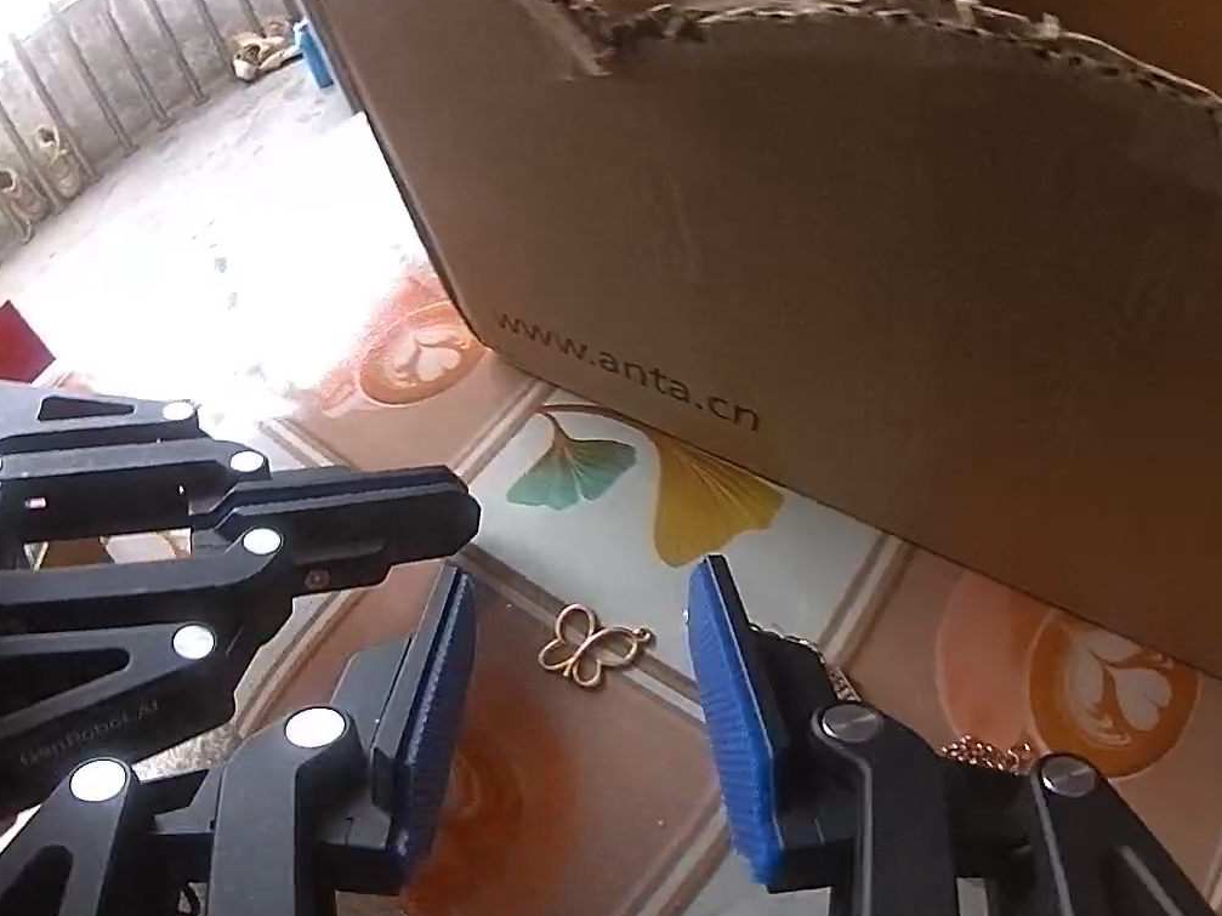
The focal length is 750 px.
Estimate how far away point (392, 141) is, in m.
0.15
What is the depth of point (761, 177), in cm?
9.3
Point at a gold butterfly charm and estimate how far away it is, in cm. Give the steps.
Position in the image: (594, 644)
Edges: (551, 636), (634, 665)
Span in the image = √((634 − 551)² + (665 − 636)²) = 88 px
Physical span ≈ 1.8 cm
Depth = focal length × physical span ÷ span in the image = 750 × 1.8 ÷ 88 = 15.3 cm
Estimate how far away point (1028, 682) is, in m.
0.12
